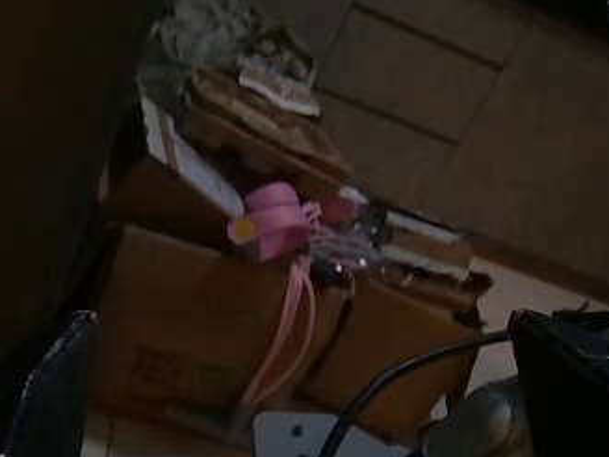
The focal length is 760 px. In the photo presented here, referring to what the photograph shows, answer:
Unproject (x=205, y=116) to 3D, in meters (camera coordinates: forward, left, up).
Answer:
(1.169, 0.154, 0.174)

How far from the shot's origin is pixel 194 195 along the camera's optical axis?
1.071 metres

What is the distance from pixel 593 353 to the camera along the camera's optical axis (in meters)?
0.104

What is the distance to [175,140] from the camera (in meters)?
1.140

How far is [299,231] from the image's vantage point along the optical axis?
110.2 centimetres

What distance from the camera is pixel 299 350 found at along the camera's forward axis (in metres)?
1.198

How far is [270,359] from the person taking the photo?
1.184 meters

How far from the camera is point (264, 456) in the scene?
392 mm

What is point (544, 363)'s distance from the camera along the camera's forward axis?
0.108 metres

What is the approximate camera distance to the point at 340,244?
48.58 inches
